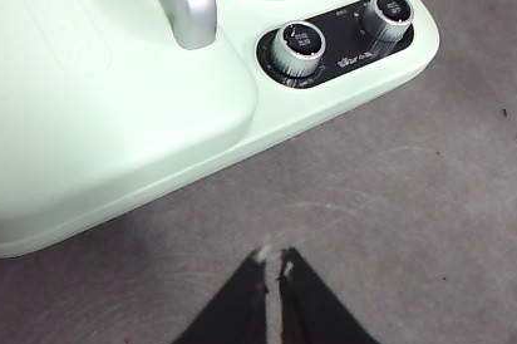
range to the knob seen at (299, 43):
367 millimeters.
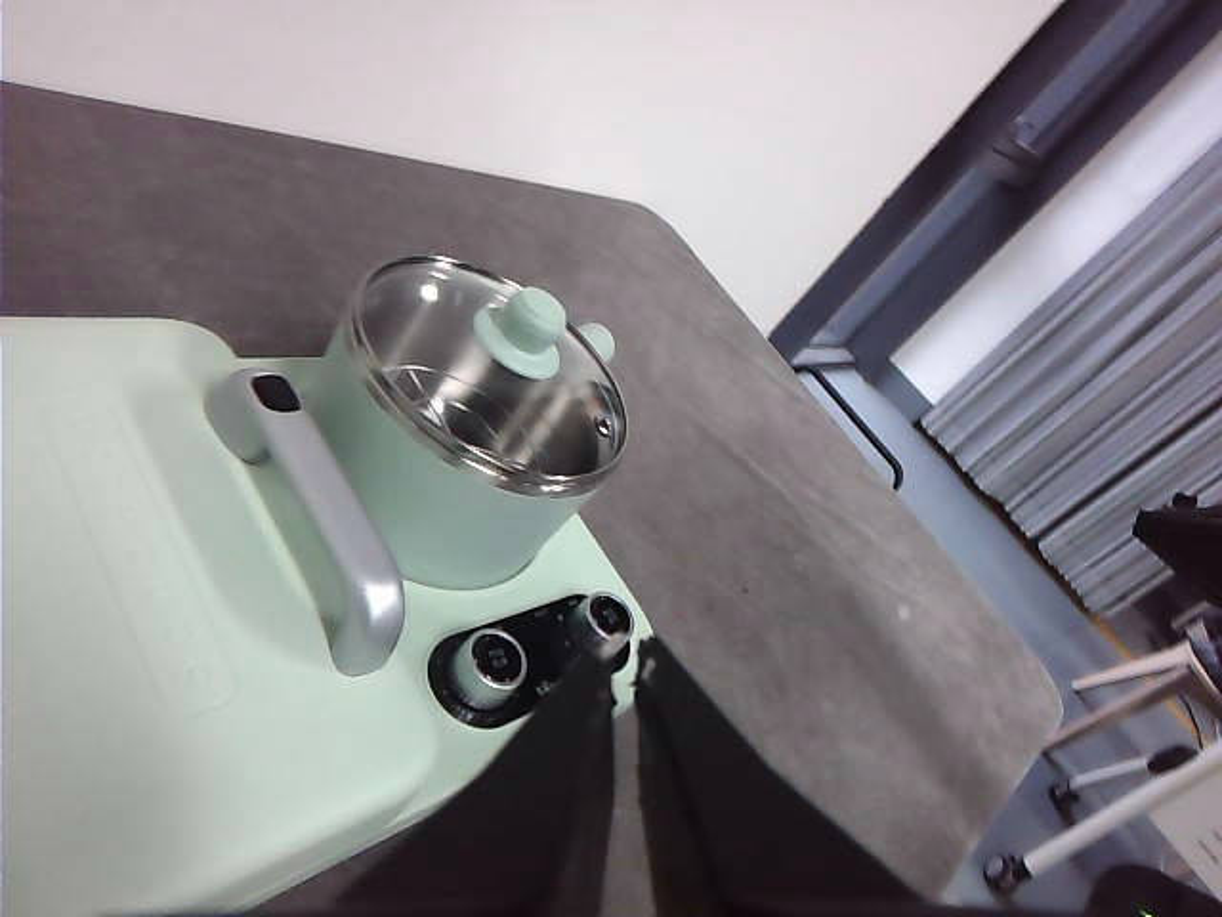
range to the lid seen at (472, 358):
429 millimeters.
